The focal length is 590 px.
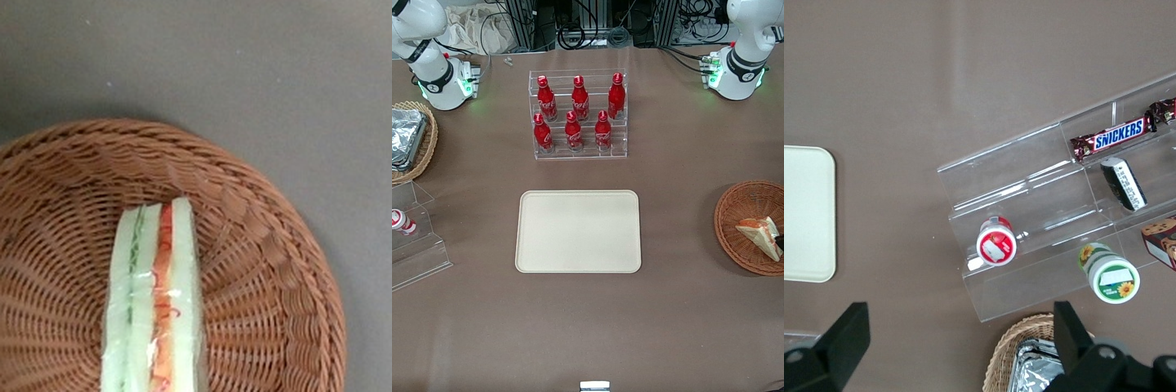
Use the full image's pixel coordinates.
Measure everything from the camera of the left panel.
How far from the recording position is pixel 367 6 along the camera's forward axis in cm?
38.9

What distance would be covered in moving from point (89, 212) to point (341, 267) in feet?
0.583

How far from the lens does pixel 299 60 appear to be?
0.398m

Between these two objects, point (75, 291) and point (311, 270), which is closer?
point (311, 270)

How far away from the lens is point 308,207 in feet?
1.315

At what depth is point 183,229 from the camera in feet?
1.173

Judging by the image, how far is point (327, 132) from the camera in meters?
0.397

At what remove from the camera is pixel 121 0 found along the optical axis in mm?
416

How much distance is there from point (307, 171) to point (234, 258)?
7.8cm

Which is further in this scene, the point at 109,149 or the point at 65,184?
the point at 65,184

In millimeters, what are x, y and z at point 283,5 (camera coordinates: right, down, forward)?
(59, -125, 399)

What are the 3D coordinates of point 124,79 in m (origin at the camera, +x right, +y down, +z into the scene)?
(-0.047, -0.078, 0.418)

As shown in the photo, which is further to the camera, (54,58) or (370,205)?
(54,58)

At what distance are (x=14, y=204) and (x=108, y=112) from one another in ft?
0.290

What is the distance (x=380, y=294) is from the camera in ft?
1.296

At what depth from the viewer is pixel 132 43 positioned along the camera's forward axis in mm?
416

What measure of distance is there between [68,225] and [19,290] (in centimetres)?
5.9
